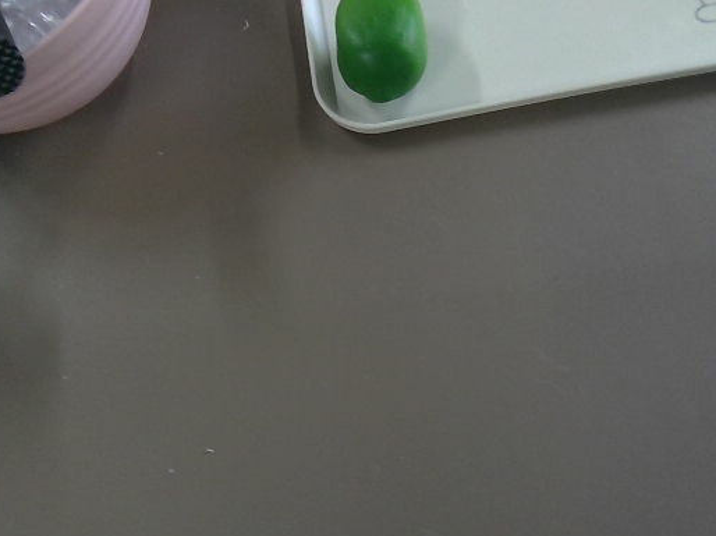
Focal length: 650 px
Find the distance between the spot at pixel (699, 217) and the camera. The distance between the lens and the spot at pixel (699, 217) is 13.2 inches.
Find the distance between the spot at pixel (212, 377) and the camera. The distance between the lens and the spot at pixel (212, 377) is 13.1 inches.
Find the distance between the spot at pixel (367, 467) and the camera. The distance between the lens and the spot at pixel (367, 467) is 12.3 inches.
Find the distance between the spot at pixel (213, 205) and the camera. The distance between the lens and the spot at pixel (213, 205) is 14.4 inches.
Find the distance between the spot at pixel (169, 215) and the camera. The distance between the lens and the spot at pixel (169, 215) is 14.4 inches.
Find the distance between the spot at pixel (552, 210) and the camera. The distance between the lens and the spot at pixel (552, 210) is 13.5 inches.
